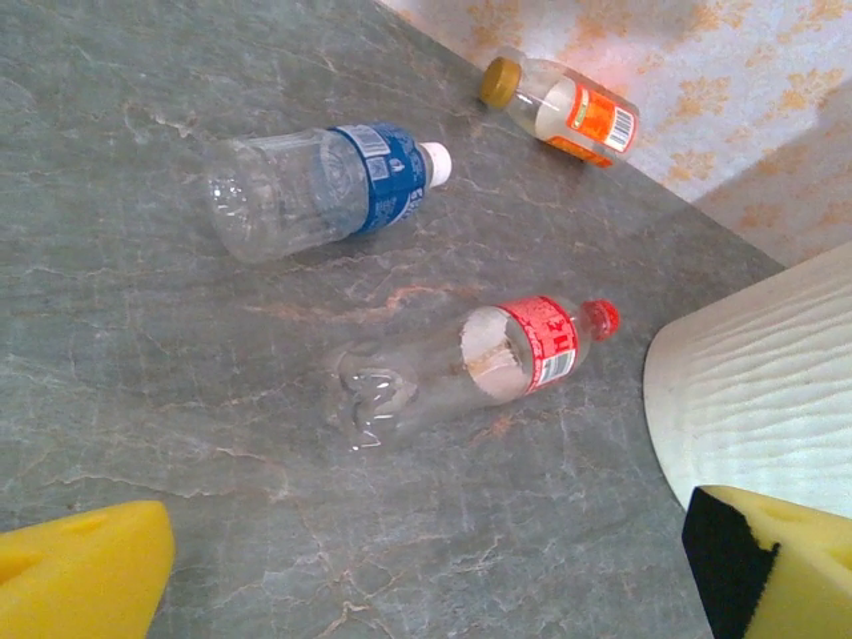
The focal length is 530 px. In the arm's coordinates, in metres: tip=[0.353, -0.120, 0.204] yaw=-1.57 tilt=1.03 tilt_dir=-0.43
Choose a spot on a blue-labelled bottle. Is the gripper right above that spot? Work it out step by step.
Blue-labelled bottle: at (288, 193)
Going straight down, the gripper lands at: (194, 545)
Error right in the picture ≈ 0.004 m
Error up in the picture ≈ 0.160 m
Picture right, in the arm's axes = (cos(yaw), sin(yaw)) = (cos(-1.57), sin(-1.57)) = (0.001, -1.000)
Picture up, in the arm's axes = (-sin(yaw), cos(yaw)) = (1.000, 0.001)
Move = error right × picture right + error up × picture up = 0.004 × (0.001, -1.000) + 0.160 × (1.000, 0.001) = (0.160, -0.004) m
New position = tip + move = (0.353, -0.120) + (0.160, -0.004) = (0.513, -0.124) m
Length of the move = √(0.160² + (-0.004)²) = 0.160 m
Lined up (within 0.02 m)? 0.160 ≥ 0.02, so no
